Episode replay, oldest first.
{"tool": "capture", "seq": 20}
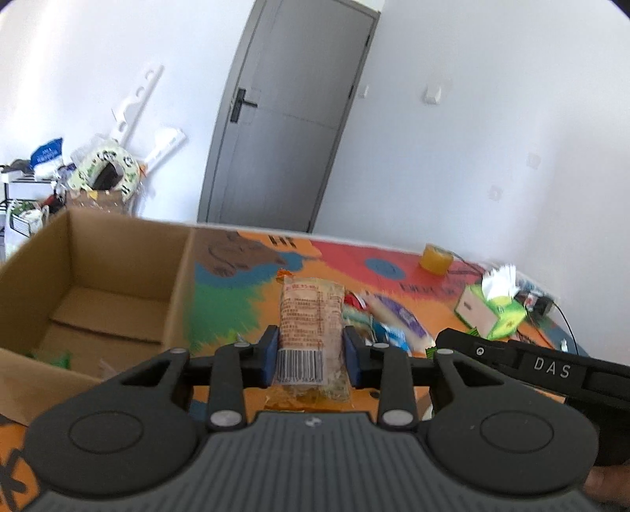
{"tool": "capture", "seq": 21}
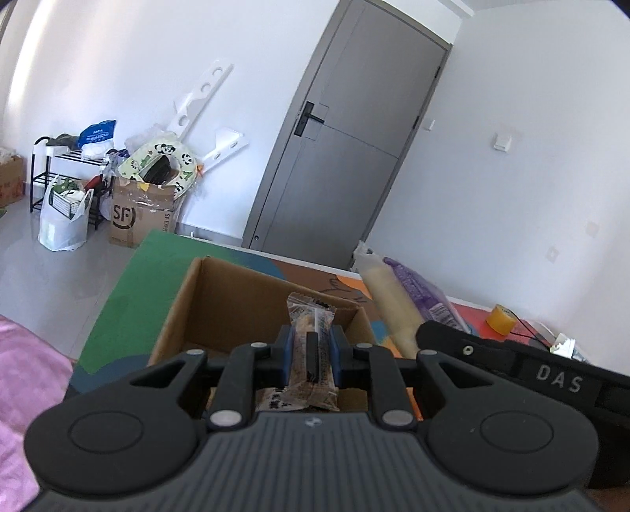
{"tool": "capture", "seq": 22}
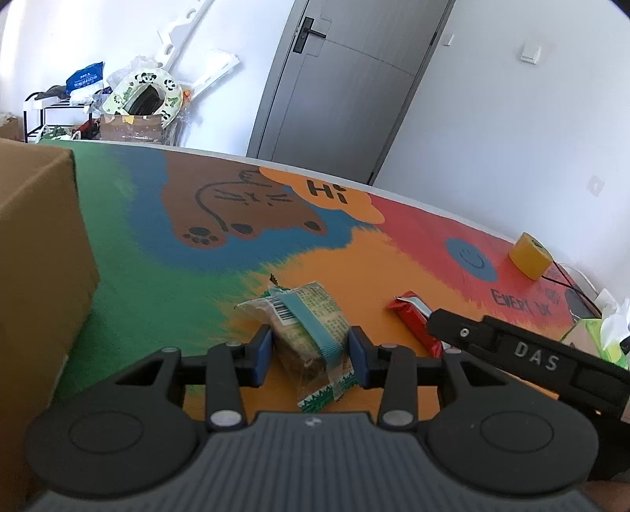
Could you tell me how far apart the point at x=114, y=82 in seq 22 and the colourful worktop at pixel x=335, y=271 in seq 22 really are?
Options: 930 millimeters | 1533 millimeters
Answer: 1533 millimeters
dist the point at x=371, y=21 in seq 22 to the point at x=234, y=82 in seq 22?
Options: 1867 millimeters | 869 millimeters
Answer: 869 millimeters
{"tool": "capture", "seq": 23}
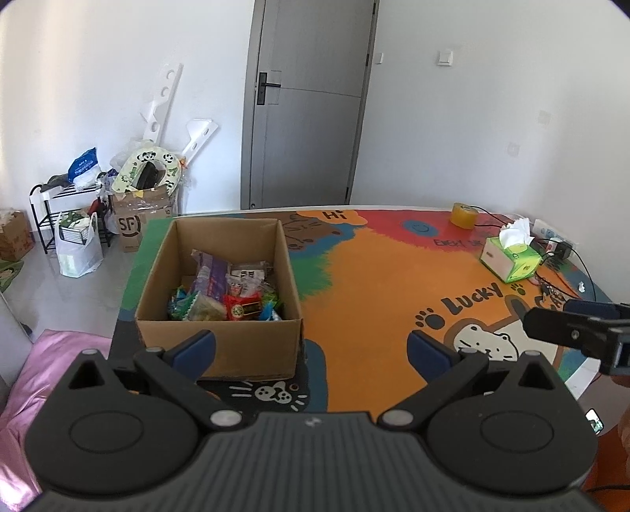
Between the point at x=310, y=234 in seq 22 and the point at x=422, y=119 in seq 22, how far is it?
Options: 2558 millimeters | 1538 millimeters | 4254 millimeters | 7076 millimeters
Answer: 1538 millimeters
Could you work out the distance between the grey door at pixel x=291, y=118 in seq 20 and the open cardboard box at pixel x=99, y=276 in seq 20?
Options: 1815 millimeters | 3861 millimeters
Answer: 1815 millimeters
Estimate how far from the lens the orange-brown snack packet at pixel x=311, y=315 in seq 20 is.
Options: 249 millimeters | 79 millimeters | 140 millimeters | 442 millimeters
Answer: 140 millimeters
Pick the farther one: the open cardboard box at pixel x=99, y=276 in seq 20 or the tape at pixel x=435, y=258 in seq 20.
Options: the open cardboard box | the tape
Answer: the tape
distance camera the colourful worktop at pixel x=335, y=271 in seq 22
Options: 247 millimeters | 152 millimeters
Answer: 247 millimeters
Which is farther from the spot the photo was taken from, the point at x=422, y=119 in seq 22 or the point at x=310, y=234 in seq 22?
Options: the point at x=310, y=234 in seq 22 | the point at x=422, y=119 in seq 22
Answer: the point at x=422, y=119 in seq 22
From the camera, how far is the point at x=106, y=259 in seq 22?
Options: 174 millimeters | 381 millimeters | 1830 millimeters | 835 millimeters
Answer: 174 millimeters
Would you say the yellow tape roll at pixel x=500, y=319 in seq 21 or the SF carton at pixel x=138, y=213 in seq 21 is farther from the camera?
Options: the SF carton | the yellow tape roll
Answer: the SF carton
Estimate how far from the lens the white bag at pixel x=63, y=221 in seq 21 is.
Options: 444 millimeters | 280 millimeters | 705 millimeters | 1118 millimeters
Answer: 1118 millimeters
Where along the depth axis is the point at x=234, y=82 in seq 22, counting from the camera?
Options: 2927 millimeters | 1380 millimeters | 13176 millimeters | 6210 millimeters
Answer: 1380 millimeters
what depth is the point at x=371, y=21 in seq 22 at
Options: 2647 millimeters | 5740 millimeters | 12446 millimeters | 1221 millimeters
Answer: 1221 millimeters
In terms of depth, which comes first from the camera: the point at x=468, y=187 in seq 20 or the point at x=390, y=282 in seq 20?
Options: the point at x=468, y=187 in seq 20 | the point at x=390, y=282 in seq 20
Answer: the point at x=390, y=282 in seq 20
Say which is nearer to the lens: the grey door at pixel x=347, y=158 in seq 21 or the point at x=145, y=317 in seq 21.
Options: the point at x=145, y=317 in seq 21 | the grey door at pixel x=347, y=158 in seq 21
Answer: the point at x=145, y=317 in seq 21
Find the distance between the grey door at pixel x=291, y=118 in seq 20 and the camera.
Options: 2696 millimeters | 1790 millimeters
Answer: 1790 millimeters
